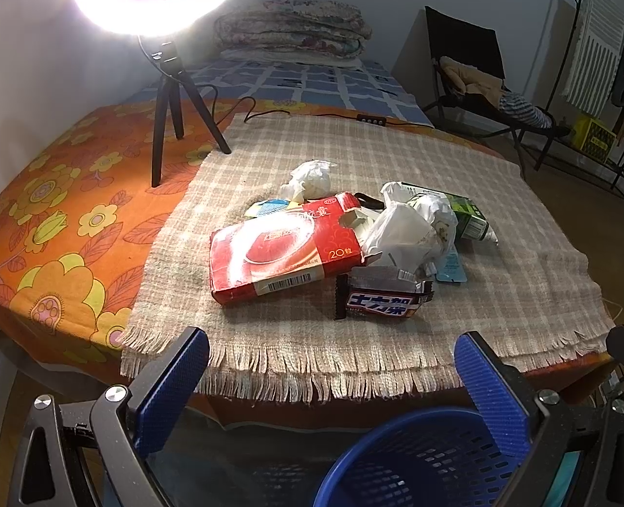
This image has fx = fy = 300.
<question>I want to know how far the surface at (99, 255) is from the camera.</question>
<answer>approx. 291 mm</answer>
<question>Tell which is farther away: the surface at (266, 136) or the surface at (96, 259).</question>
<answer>the surface at (266, 136)</answer>
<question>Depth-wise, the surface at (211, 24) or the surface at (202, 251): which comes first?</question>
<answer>the surface at (202, 251)</answer>
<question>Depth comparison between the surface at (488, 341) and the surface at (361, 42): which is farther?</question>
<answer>the surface at (361, 42)</answer>
